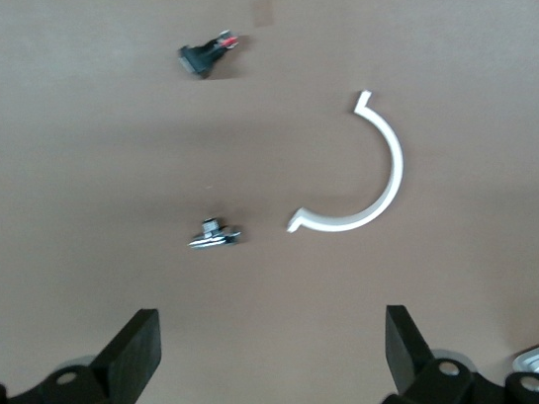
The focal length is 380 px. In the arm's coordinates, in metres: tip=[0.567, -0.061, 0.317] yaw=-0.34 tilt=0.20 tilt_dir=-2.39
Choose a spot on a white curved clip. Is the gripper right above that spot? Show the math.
White curved clip: pixel (306, 218)
Going straight down, the gripper lands at: (313, 153)
Offset right in the picture ≈ -0.010 m
Offset up in the picture ≈ -0.079 m
Picture right, in the arm's axes = (cos(yaw), sin(yaw)) = (cos(-0.34), sin(-0.34)) = (0.943, -0.333)
Picture up, in the arm's axes = (-sin(yaw), cos(yaw)) = (0.333, 0.943)
Move = offset right × picture right + offset up × picture up = -0.010 × (0.943, -0.333) + (-0.079) × (0.333, 0.943) = (-0.036, -0.071) m
Goal = tip + move = (0.567, -0.061) + (-0.036, -0.071) = (0.531, -0.132) m
Distance to move = √((-0.036)² + (-0.071)²) = 0.080 m
Lined up (within 0.02 m)? 0.080 ≥ 0.02, so no
